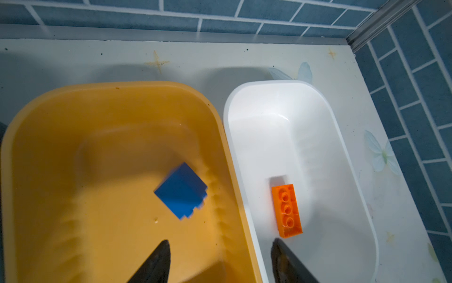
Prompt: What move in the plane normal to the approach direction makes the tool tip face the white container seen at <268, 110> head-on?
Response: 0.076 meters right, 0.034 meters up

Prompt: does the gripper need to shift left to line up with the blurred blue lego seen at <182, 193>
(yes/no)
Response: Yes

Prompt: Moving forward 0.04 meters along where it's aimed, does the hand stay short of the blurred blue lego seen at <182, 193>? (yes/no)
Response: Yes

